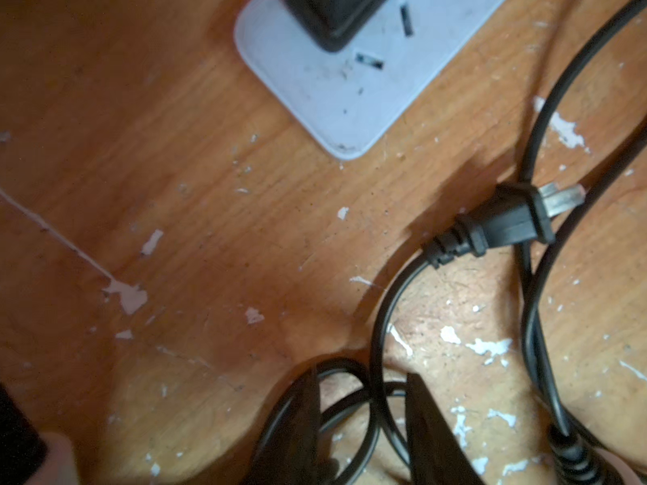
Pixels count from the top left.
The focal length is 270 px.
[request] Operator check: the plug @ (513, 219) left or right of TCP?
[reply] Right.
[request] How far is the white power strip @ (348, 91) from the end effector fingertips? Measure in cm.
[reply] 9.7 centimeters.
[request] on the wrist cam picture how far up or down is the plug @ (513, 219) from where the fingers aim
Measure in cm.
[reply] 5.0 centimeters up.
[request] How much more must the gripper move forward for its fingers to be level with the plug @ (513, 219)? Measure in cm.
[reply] 2.4 centimeters.
